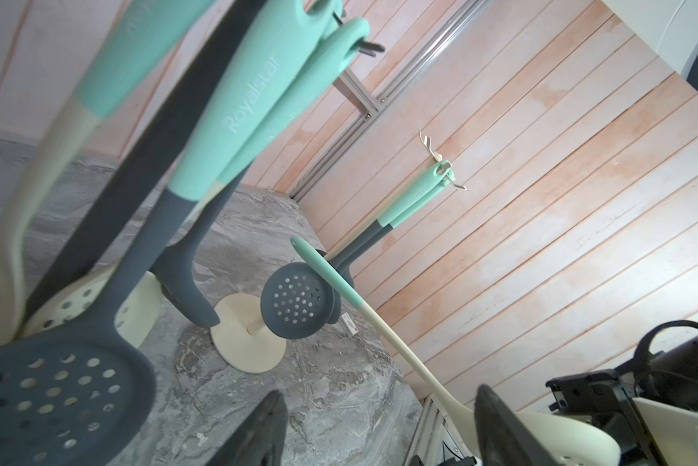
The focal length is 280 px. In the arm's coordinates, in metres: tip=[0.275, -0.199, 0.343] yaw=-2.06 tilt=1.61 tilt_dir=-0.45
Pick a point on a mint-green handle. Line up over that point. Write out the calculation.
Mint-green handle: at (334, 53)
Going straight down, the gripper lands: below the image
Offset right in the image ≈ -0.090 m
Offset up in the image ≈ 0.082 m
Image right, in the arm's axes = (cos(yaw), sin(yaw)) = (cos(-2.06), sin(-2.06)) = (-0.470, -0.883)
Image up, in the arm's axes = (-sin(yaw), cos(yaw)) = (0.883, -0.470)
Move = offset right × image right + offset up × image up = -0.090 × (-0.470, -0.883) + 0.082 × (0.883, -0.470) = (0.115, 0.041) m
Target = tip + move = (0.275, -0.199) + (0.115, 0.041) = (0.390, -0.158) m
Distance to move = √(0.115² + 0.041²) = 0.122 m
Already lined up (within 0.02 m)? 0.122 ≥ 0.02, so no
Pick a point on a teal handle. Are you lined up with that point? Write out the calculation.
Teal handle: at (165, 8)
Going straight down, the gripper lands: below the image
Offset right in the image ≈ -0.140 m
Offset up in the image ≈ 0.064 m
Image right, in the arm's axes = (cos(yaw), sin(yaw)) = (cos(-2.06), sin(-2.06)) = (-0.470, -0.883)
Image up, in the arm's axes = (-sin(yaw), cos(yaw)) = (0.883, -0.470)
Move = offset right × image right + offset up × image up = -0.140 × (-0.470, -0.883) + 0.064 × (0.883, -0.470) = (0.122, 0.094) m
Target = tip + move = (0.275, -0.199) + (0.122, 0.094) = (0.397, -0.105) m
Distance to move = √(0.122² + 0.094²) = 0.154 m
Lined up (within 0.02 m)? 0.154 ≥ 0.02, so no
